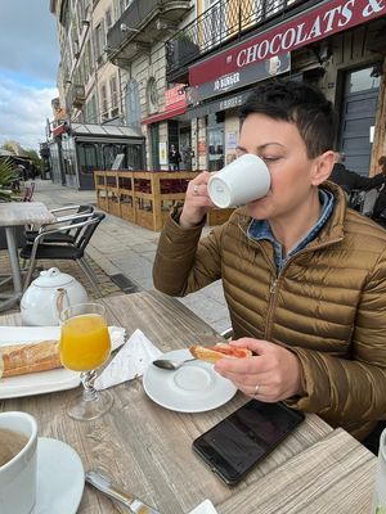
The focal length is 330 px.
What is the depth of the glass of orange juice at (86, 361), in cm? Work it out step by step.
Edges: (86, 303), (85, 420)
True size parallel to the image plane ≈ 31.2 cm
Size in pixels = √((86 − 85)² + (420 − 303)²) = 117 px
Distance = focal length × true size ÷ size in pixels = 330 × 31.2 ÷ 117 = 88.0 cm
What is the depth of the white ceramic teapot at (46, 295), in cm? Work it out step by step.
Edges: (20, 298), (88, 298)
True size parallel to the image plane ≈ 24.9 cm
Size in pixels = 88 − 20 = 68 px
Distance = focal length × true size ÷ size in pixels = 330 × 24.9 ÷ 68 = 120.8 cm
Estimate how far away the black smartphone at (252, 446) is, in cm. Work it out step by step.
Edges: (213, 472), (285, 405)
True size parallel to the image plane ≈ 22.0 cm
Size in pixels = √((285 − 213)² + (472 − 405)²) = 98 px
Distance = focal length × true size ÷ size in pixels = 330 × 22.0 ÷ 98 = 74.1 cm
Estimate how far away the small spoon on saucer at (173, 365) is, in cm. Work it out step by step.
Edges: (152, 361), (195, 360)
True size parallel to the image plane ≈ 12.7 cm
Size in pixels = √((195 − 152)² + (361 − 360)²) = 43 px
Distance = focal length × true size ÷ size in pixels = 330 × 12.7 ÷ 43 = 97.5 cm
